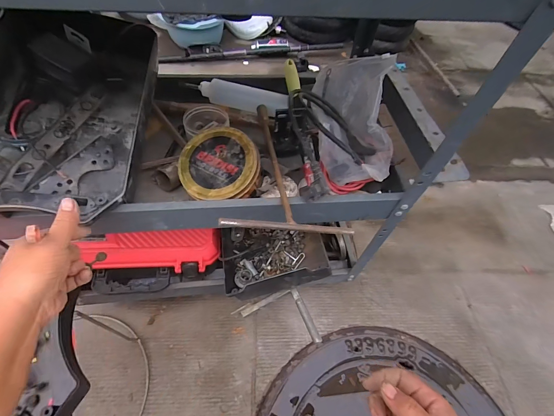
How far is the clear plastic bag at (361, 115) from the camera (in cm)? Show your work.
Edges: (353, 58), (353, 182)
True size ≈ 21.3 cm
Size in pixels = 182 - 58 = 124 px
Focal length ≈ 280 px
Distance from the camera = focal length × true size / size in pixels = 280 × 21.3 / 124 = 48.1 cm
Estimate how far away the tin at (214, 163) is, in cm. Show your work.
Edges: (177, 163), (260, 163)
True size ≈ 13.3 cm
Size in pixels = 260 - 177 = 83 px
Distance from the camera = focal length × true size / size in pixels = 280 × 13.3 / 83 = 44.9 cm
